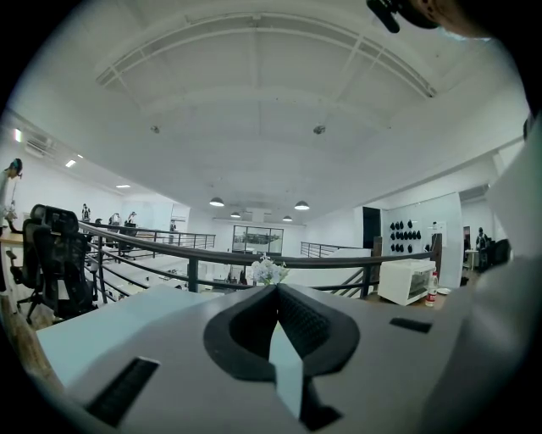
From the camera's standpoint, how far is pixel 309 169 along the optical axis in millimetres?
3562

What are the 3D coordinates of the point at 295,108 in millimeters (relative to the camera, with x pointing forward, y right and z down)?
(1860, 410, -1959)

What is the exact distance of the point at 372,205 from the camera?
3.357 m

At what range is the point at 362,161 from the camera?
266.8 cm

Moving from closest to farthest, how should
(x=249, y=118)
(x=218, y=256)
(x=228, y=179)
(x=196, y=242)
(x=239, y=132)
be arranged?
(x=218, y=256), (x=249, y=118), (x=239, y=132), (x=228, y=179), (x=196, y=242)

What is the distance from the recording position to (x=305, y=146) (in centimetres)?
275.0

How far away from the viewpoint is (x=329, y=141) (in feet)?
8.184

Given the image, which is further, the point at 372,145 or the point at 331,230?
the point at 331,230

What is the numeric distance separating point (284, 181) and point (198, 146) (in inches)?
111.15

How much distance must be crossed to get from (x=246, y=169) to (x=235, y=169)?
360mm

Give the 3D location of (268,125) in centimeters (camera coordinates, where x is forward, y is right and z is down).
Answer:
(228.8, -8.6, -189.6)

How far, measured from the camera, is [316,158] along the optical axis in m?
3.115

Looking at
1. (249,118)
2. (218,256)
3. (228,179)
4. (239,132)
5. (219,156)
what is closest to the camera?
(218,256)

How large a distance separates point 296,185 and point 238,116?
2.907 meters

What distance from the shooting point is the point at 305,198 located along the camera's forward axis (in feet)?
17.170

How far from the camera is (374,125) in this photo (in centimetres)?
180.2

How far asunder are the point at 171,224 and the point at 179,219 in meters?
0.487

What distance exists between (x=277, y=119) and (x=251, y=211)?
416.3 cm

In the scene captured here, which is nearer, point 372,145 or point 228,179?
point 372,145

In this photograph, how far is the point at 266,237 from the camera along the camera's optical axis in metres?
6.057

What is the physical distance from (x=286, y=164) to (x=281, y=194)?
5.883 ft

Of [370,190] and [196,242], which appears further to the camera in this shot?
[196,242]

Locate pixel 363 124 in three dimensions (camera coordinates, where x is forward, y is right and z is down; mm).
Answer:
(1860, 1797, -1835)
